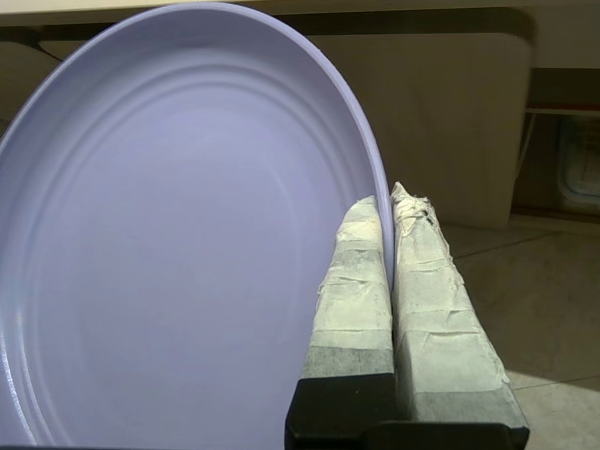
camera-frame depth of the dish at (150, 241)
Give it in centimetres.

18.1 cm

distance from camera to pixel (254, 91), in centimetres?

16.5 cm

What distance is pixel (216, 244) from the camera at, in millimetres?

169 mm

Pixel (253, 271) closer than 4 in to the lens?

No

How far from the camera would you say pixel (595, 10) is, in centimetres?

17.8 cm

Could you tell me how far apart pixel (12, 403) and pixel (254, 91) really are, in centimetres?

15.3 cm

